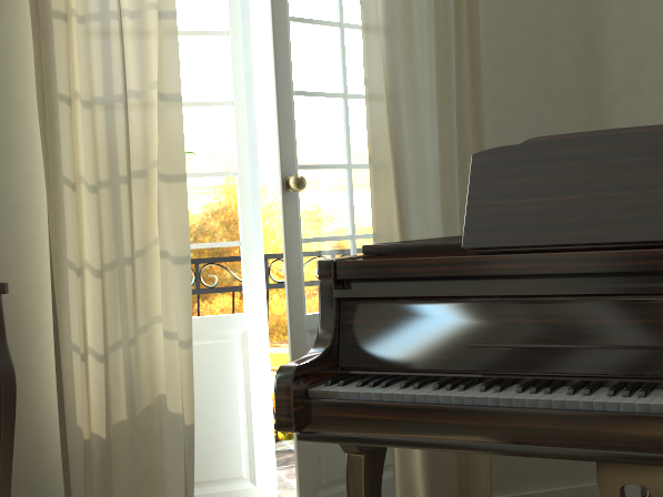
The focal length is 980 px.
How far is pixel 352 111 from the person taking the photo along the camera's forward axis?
4062 millimetres

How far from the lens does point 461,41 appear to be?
12.5ft

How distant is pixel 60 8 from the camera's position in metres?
3.36

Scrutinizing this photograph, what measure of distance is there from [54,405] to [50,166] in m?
0.87

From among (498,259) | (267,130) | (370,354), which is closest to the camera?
(498,259)

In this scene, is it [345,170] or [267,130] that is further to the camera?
[267,130]

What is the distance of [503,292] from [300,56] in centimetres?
184

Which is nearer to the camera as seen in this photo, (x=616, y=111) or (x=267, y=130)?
(x=616, y=111)

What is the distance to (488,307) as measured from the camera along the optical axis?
239 centimetres

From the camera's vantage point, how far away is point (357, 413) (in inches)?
91.4

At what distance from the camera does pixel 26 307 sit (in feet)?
11.5

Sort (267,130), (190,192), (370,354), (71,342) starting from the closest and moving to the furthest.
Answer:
(370,354)
(71,342)
(190,192)
(267,130)

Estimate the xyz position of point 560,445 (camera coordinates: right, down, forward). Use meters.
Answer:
(0.48, 0.42, 2.11)

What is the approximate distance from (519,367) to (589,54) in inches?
87.6

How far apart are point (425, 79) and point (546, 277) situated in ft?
5.25

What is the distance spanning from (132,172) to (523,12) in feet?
5.77

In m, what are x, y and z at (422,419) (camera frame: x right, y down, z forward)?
(0.21, 0.39, 2.25)

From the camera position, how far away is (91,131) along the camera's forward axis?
336 cm

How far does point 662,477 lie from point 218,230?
2126 mm

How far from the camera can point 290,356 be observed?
12.4 ft

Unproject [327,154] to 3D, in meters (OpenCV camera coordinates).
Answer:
(-0.02, -0.38, 3.96)

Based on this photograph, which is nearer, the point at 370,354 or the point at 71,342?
the point at 370,354

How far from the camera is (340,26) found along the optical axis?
4016mm
